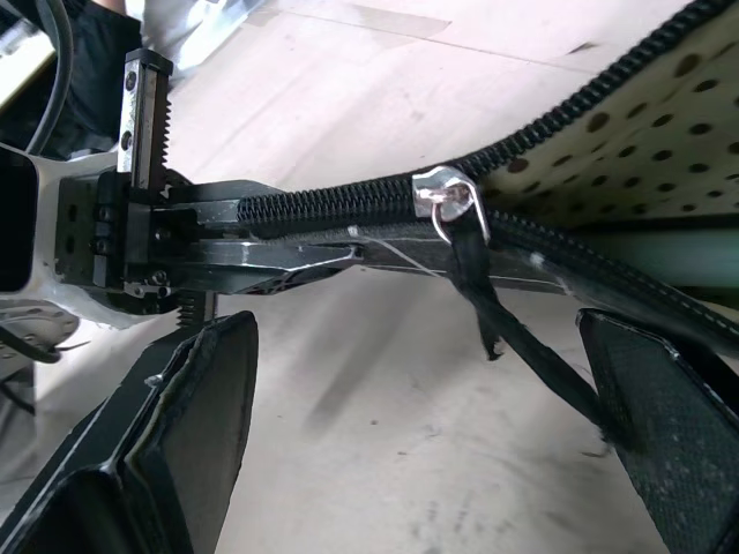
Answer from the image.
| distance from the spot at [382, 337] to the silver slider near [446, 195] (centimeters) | 12 |
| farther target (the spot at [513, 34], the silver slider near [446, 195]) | spot at [513, 34] |
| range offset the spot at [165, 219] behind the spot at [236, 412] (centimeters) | 5 |
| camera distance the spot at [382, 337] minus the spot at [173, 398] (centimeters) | 12 |
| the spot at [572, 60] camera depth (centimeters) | 23 |
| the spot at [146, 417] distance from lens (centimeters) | 6 |
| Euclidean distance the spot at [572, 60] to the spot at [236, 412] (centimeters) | 23 |
